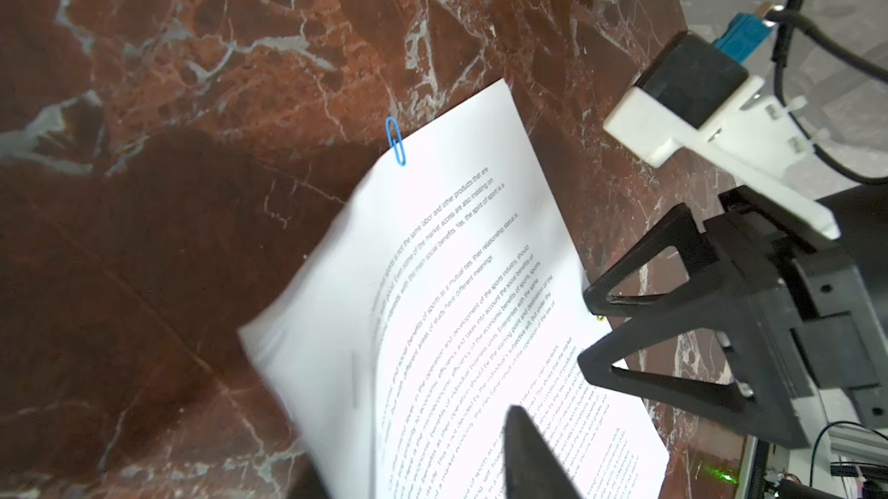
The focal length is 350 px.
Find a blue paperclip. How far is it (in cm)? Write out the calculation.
Location: (396, 140)
Endpoints: (390, 116), (401, 166)
Apparent size = sqrt((401 - 390)^2 + (166 - 116)^2) = 51 px
Physical size: about 2.2 cm
Distance from the camera = focal length * physical size / apparent size = 350 * 2.2 / 51 = 15.1 cm
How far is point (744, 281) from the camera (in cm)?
12.7
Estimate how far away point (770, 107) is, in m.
0.13
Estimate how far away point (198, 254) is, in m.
0.12
